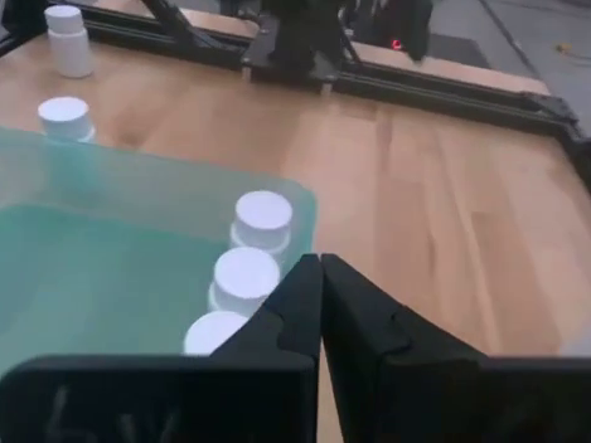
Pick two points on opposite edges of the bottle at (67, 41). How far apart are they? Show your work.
True span ≈ 4.2 cm
Edge pixels: (49, 45), (88, 37)
Span in pixels = sqrt((88 - 49)^2 + (45 - 37)^2) = 40 px
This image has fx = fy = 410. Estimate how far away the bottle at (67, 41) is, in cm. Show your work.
Distance from the camera = focal length * true span / span in pixels = 410 * 4.2 / 40 = 43.0 cm
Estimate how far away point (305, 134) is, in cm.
46.2
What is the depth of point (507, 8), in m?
4.115
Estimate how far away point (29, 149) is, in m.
0.299
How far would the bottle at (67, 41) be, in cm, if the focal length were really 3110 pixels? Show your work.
Distance from the camera = focal length * true span / span in pixels = 3110 * 4.2 / 40 = 326.6 cm
